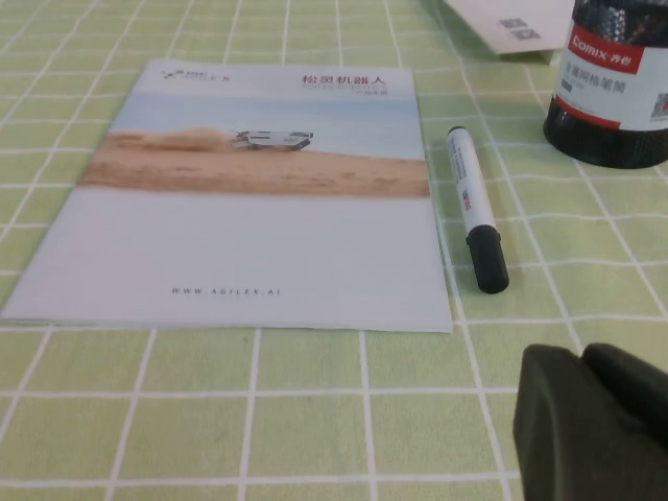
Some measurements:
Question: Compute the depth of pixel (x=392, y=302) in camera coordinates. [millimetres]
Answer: 306 mm.

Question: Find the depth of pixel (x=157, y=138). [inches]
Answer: 16.7 in.

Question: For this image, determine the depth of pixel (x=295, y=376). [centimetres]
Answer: 27.3 cm.

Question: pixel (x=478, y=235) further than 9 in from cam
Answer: Yes.

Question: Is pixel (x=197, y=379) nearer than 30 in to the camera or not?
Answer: Yes.

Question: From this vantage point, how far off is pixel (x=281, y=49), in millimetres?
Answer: 543 mm.

